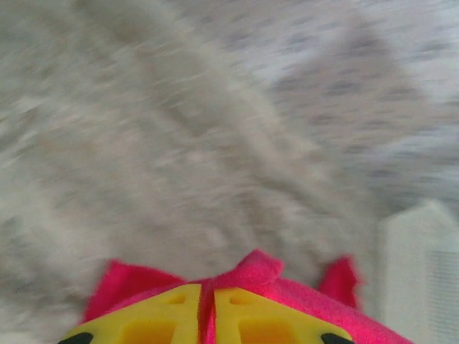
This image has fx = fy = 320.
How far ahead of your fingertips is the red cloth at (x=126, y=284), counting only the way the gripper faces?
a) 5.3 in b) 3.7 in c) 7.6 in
c
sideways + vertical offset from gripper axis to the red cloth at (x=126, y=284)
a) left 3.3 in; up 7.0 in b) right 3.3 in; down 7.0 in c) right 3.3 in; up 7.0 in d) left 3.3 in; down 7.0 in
d
